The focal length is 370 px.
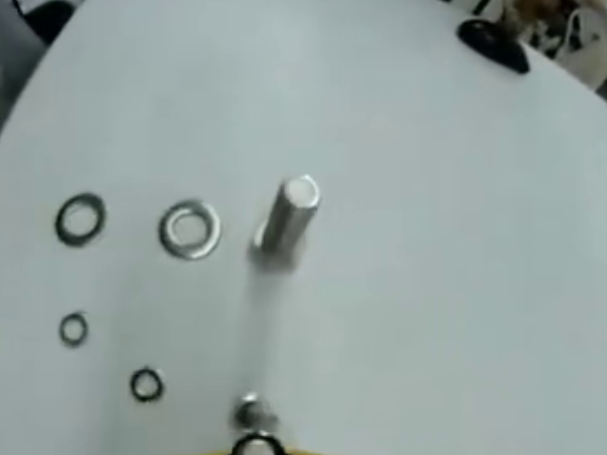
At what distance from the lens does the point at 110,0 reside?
0.939ft

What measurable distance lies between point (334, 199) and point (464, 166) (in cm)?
12.7

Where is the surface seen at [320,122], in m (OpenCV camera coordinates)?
(0.013, -0.076, 0.260)

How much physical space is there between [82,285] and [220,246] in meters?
0.08

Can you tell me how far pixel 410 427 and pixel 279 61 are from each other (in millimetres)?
278

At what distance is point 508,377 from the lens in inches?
8.65

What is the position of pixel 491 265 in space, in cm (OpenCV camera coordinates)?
(14.0, 2.3, 25.0)

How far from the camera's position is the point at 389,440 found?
0.18 meters

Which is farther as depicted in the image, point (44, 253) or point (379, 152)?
point (379, 152)

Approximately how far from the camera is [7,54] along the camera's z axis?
23.5 cm

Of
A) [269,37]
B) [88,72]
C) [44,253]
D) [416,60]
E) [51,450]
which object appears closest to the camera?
[51,450]

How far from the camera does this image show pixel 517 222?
0.28 metres

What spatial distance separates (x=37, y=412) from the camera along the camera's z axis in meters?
0.14

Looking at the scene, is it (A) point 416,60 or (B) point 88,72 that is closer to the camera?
(B) point 88,72

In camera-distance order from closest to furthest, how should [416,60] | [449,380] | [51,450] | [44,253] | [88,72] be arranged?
[51,450]
[44,253]
[449,380]
[88,72]
[416,60]

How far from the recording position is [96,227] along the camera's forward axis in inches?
7.61

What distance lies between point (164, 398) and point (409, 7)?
18.17 inches

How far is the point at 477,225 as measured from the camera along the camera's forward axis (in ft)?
0.85

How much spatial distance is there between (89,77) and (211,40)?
0.10 metres

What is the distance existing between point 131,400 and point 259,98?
21.5 cm

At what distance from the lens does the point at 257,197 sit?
0.22m

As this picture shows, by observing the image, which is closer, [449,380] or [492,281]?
[449,380]

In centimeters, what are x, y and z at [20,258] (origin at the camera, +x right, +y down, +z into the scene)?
(-16.8, 1.2, 17.4)
